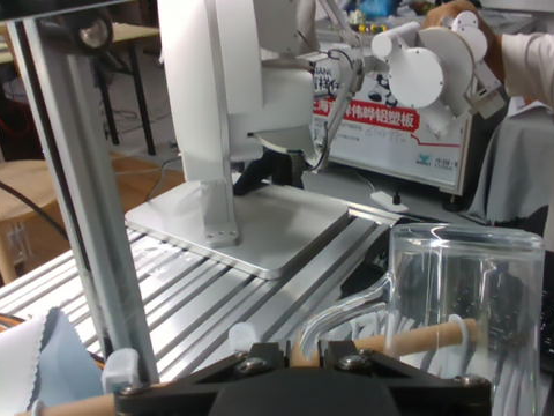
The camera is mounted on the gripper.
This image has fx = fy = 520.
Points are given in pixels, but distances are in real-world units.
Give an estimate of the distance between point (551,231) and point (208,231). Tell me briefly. The distance is about 69.7 cm.
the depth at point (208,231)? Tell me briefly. Close to 73.4 cm.
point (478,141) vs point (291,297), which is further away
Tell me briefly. Point (478,141) is more distant.
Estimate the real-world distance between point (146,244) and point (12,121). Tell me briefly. 242.5 cm
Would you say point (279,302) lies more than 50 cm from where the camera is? Yes
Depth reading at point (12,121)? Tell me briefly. I'd estimate 281.5 cm.
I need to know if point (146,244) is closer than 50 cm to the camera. No
